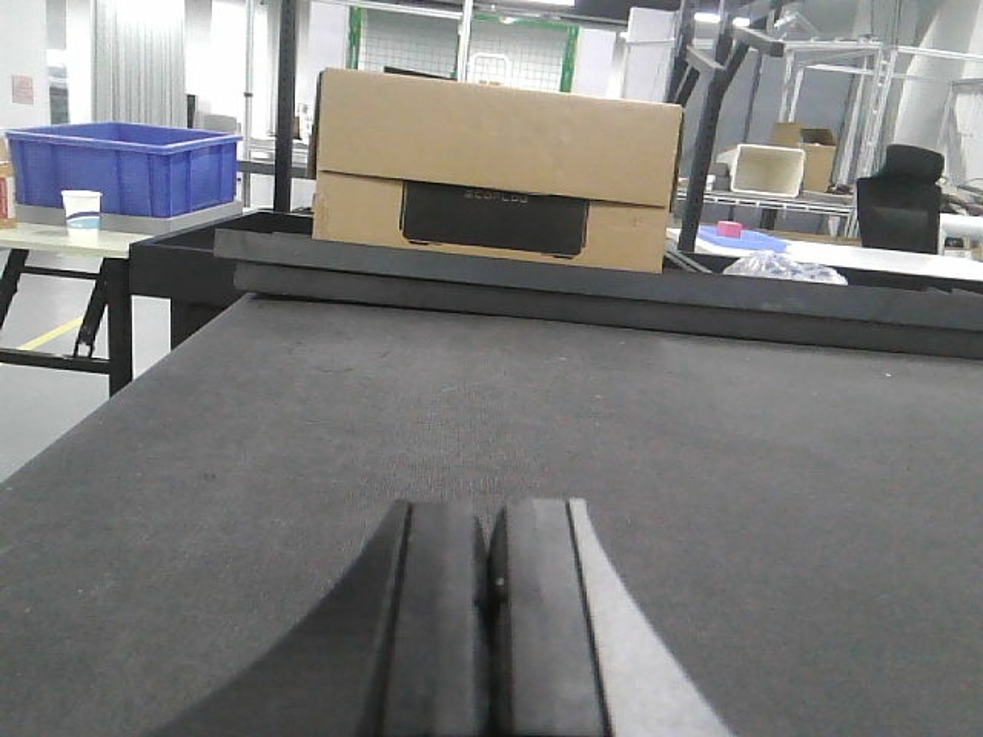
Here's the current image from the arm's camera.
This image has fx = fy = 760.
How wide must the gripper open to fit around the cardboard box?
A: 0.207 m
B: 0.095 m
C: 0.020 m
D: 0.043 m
A
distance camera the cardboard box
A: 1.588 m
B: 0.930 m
B
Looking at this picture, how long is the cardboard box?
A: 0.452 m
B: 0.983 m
A
